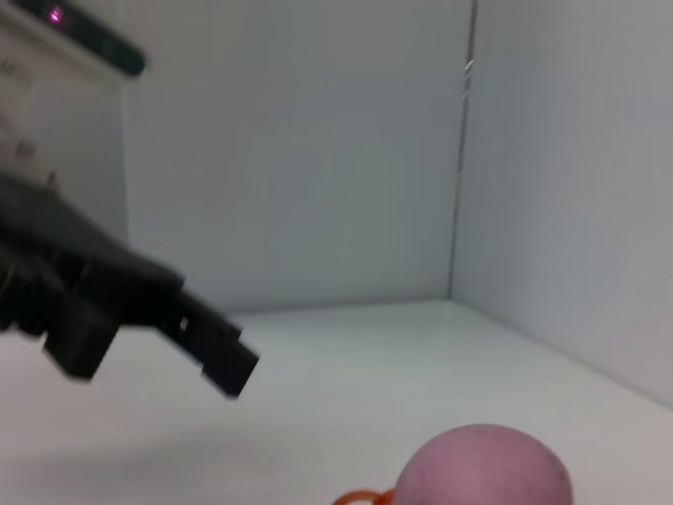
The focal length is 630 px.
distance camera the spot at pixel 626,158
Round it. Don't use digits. Fifty-six centimetres
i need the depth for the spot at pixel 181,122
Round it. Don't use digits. Sixty-nine centimetres
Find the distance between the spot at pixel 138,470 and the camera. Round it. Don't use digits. Forty centimetres
